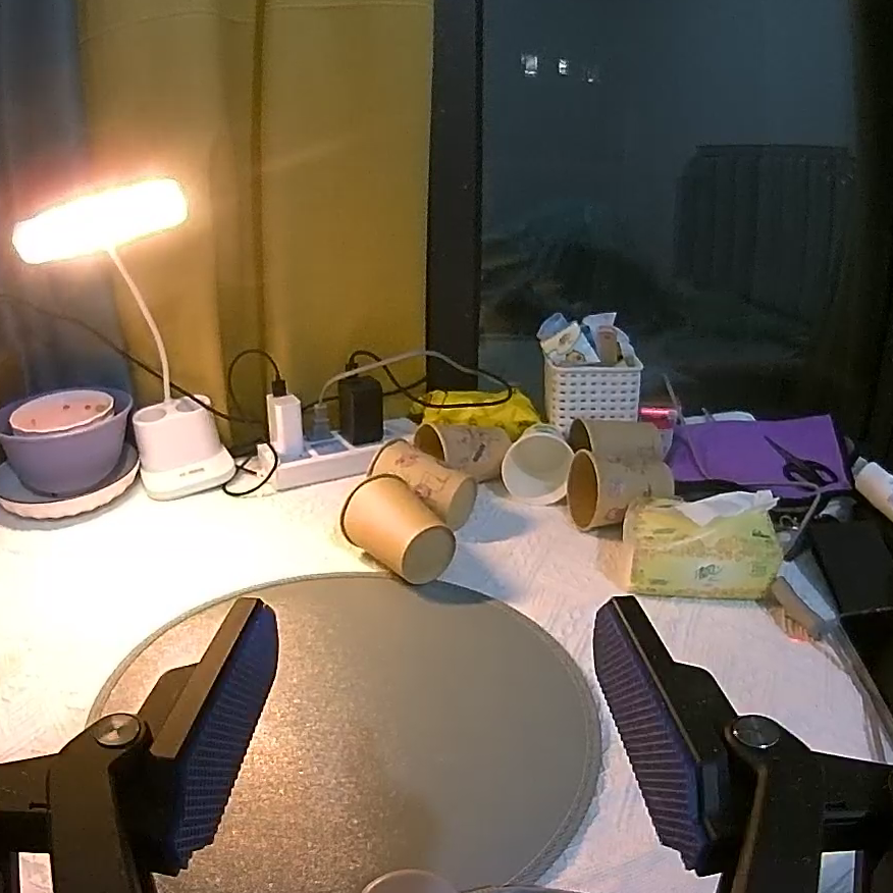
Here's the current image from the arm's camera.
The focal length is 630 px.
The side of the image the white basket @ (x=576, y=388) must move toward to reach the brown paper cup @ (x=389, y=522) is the left.
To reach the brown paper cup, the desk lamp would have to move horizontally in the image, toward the right.
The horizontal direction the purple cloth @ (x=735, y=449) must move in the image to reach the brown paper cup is left.
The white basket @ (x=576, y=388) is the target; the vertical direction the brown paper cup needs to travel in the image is up.
